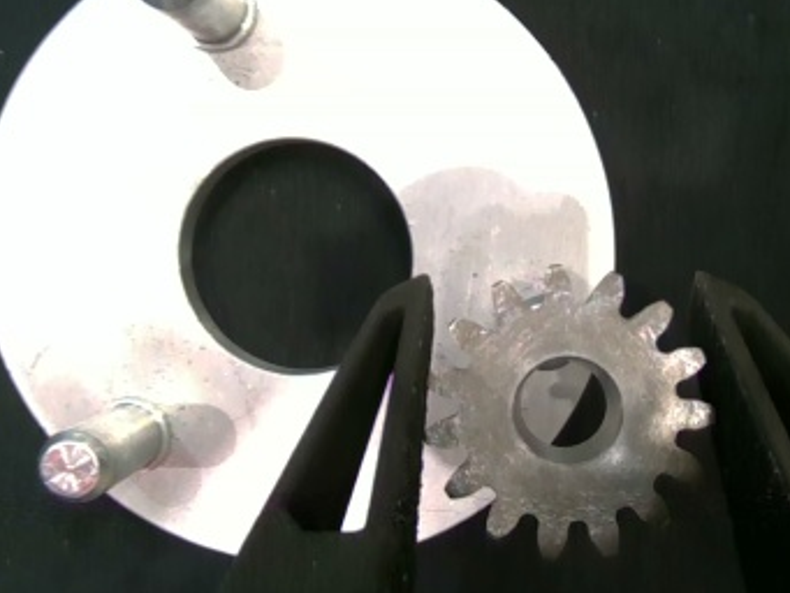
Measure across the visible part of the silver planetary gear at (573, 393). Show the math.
Real size ≈ 3.6 cm
Edge pixels: (554, 555), (585, 302)
Apparent size = sqrt((585 - 554)^2 + (555 - 302)^2) = 255 px
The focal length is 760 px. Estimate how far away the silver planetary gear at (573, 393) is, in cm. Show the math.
Distance = focal length * real size / apparent size = 760 * 3.6 / 255 = 10.7 cm
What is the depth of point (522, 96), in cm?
15.6
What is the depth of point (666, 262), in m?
0.17
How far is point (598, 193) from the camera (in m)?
0.16
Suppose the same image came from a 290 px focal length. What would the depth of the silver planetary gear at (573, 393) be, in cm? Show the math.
Distance = focal length * real size / apparent size = 290 * 3.6 / 255 = 4.1 cm
